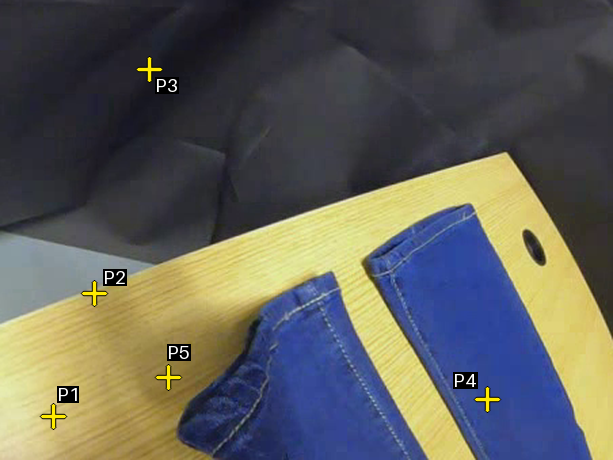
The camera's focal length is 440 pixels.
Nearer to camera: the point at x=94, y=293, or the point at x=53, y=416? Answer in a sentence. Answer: Looking at the point at x=94, y=293 and the point at x=53, y=416, what sits nearer the lens is the point at x=53, y=416.
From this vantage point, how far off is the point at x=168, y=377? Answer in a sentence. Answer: In this image, the depth of the point at x=168, y=377 is roughly 21.0 cm.
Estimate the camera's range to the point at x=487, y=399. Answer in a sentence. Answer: The point at x=487, y=399 has a depth from the camera of 34.0 cm.
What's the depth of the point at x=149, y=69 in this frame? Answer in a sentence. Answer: The point at x=149, y=69 lies at roughly 63.2 cm from the camera.
